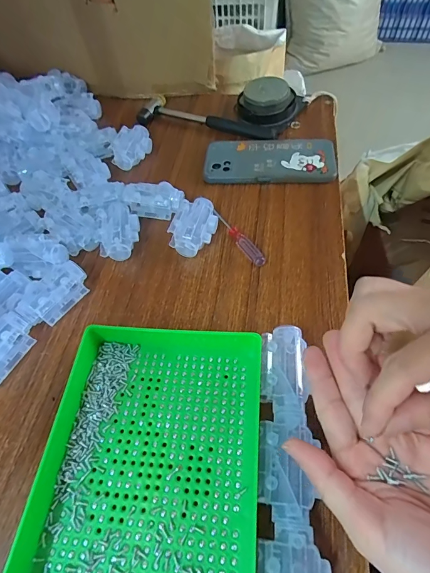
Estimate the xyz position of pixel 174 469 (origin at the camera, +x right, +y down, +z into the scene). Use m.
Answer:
(-0.029, 0.133, 0.251)

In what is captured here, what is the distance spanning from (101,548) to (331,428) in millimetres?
169

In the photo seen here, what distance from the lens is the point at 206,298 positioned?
1.142ft

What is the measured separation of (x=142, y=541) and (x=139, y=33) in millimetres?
589

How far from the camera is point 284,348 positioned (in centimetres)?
28.2

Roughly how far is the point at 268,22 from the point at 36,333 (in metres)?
1.796

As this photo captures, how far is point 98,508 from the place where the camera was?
241 mm

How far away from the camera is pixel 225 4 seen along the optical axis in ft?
4.989

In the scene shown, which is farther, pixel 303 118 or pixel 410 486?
pixel 303 118

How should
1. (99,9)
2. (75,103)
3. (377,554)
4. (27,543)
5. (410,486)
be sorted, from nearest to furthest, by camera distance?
(377,554)
(410,486)
(27,543)
(99,9)
(75,103)

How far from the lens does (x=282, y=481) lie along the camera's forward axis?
0.234 meters

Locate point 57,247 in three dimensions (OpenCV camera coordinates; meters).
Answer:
(-0.163, -0.041, 0.360)

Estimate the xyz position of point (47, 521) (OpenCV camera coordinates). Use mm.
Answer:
(-114, 160, 237)

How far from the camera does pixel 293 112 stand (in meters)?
0.497

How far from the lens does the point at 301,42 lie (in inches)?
66.42

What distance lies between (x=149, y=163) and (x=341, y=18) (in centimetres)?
164.2

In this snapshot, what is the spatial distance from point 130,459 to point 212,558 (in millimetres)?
84

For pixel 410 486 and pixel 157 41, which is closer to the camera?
pixel 410 486

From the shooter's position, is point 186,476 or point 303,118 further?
point 303,118

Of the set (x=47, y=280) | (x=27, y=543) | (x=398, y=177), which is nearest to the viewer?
(x=27, y=543)

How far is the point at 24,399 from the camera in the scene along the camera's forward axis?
0.302 m

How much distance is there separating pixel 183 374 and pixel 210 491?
8.8cm

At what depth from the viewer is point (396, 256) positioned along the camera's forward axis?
100.5 cm
